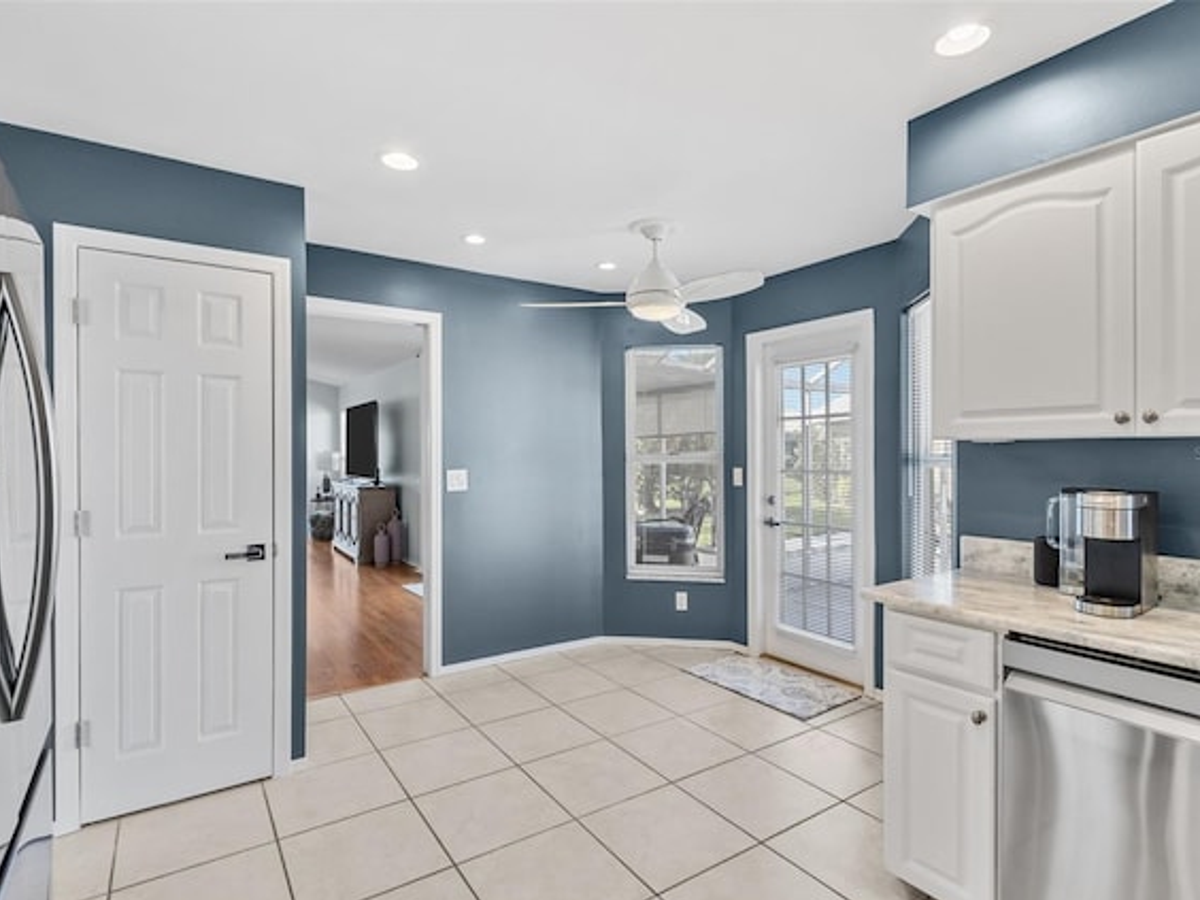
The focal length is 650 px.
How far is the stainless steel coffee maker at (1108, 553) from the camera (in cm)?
171.0
